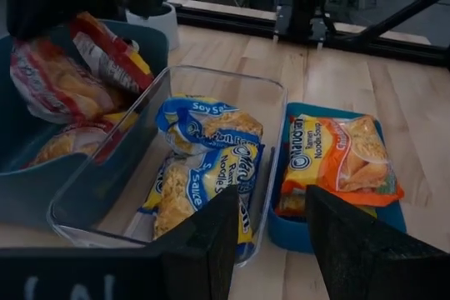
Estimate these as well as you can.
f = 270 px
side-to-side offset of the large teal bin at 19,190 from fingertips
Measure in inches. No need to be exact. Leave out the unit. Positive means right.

-8

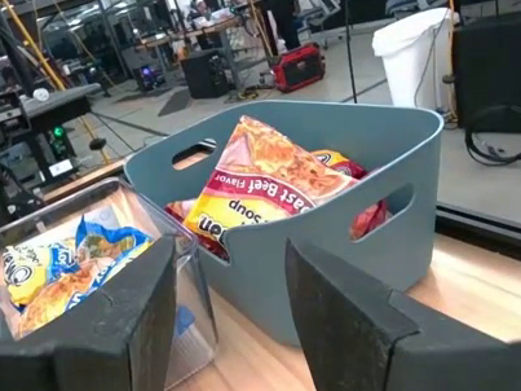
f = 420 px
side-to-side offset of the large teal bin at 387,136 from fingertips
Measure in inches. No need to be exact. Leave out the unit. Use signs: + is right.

+6

